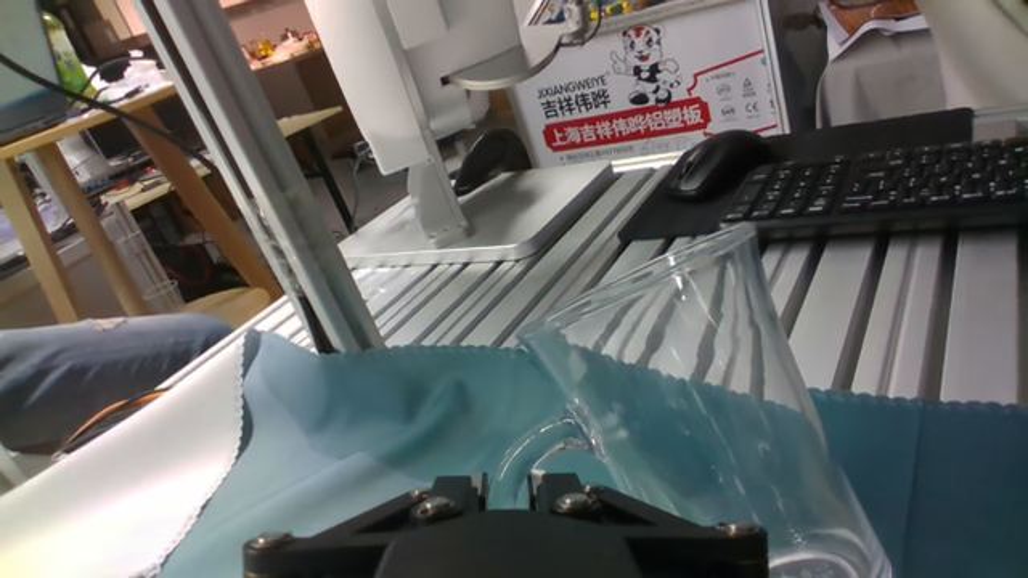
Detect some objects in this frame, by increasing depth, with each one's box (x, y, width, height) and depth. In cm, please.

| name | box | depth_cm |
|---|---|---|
| black keyboard | [721, 138, 307, 100] | 46.6 |
| blue cloth | [162, 334, 866, 244] | 47.6 |
| black computer mouse | [667, 130, 106, 71] | 63.0 |
| black mouse pad | [618, 109, 355, 133] | 63.6 |
| silver monitor stand | [341, 162, 273, 105] | 72.5 |
| blue cloth | [0, 315, 231, 138] | 99.2 |
| wooden table | [0, 85, 283, 238] | 137.1 |

